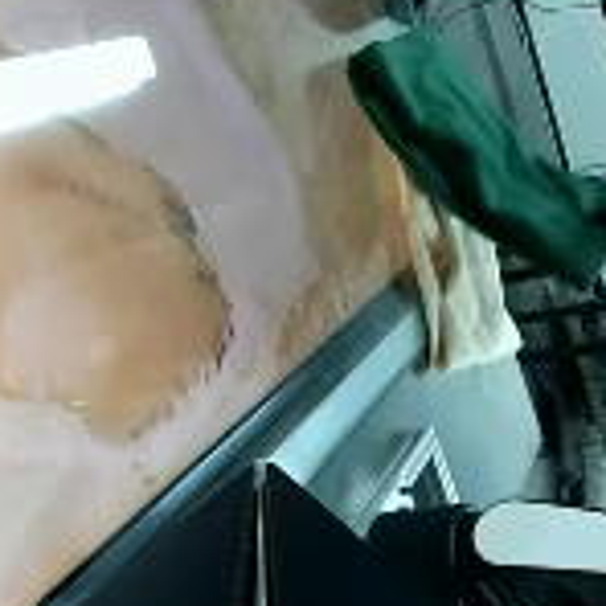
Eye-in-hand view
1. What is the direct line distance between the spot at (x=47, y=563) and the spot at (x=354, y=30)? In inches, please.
About 26 inches.
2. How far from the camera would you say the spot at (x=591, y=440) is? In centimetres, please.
About 376 centimetres.
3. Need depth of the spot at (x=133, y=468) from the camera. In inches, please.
About 23 inches.
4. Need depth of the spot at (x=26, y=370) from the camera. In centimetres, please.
About 52 centimetres.
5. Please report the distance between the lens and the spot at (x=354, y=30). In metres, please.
About 0.99 metres.
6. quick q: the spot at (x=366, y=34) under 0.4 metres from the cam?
No.
